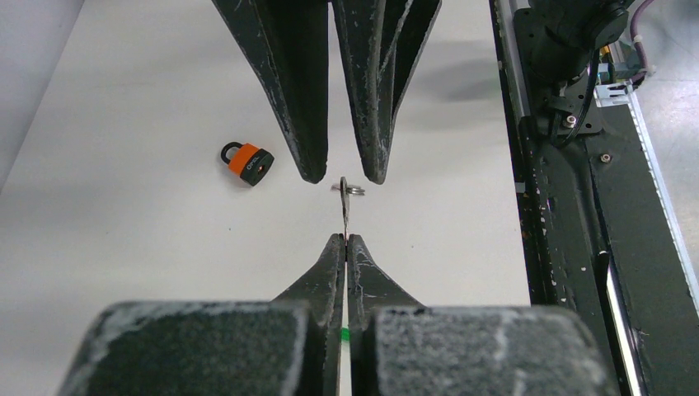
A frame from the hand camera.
Give an estimate of the distance between pixel column 634, row 346 and pixel column 87, row 106. Answer in cm. 76.0 cm
Work out which of pixel column 270, row 32 and pixel column 108, row 219 is closer to the camera. pixel column 270, row 32
Compute the depth of pixel column 603, row 143 in camera coordinates. Answer in cm. 39.6 cm
Pixel column 634, row 346 is how far from the camera (cm)? 32.2 cm
depth of pixel column 87, row 106
Answer in cm. 54.5 cm
How far from the camera would you say pixel column 593, row 96 is (cm)? 41.4 cm
Please tell me the depth of pixel column 152, row 214 as seen from the camera. Answer in cm. 45.5 cm
Quick check: how far is pixel column 152, row 214 from pixel column 108, row 219 (cm)? 6.3 cm
